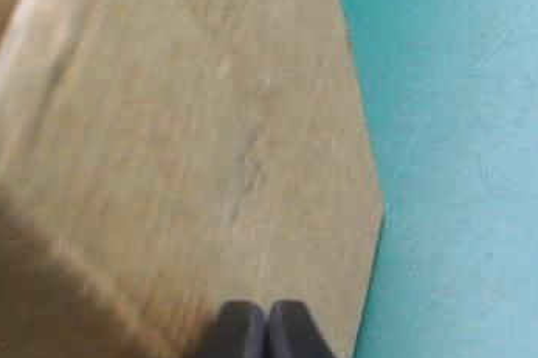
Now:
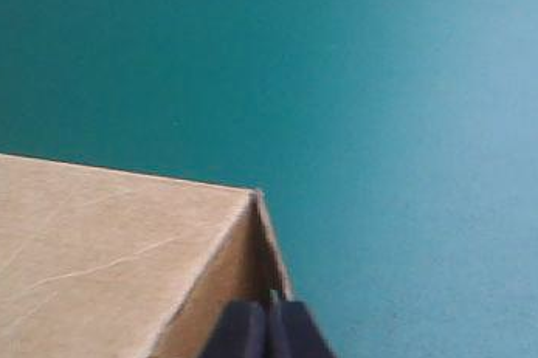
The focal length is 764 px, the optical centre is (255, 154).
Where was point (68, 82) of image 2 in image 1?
out of view
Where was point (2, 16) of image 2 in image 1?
out of view
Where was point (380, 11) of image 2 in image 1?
out of view
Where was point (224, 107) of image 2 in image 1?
out of view
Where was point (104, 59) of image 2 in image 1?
out of view
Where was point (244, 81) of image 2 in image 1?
out of view
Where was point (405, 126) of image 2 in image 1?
out of view
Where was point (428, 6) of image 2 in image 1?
out of view
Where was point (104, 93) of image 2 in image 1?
out of view
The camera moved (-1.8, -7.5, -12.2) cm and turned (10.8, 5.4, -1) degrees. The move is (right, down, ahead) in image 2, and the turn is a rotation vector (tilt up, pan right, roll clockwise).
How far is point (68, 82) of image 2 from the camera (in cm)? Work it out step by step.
Match in image 1: out of view, so can't triangulate
Depth by eye: about 57.4 cm
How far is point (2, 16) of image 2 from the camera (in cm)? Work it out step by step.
Match in image 1: out of view, so can't triangulate
Depth by eye: about 63.7 cm
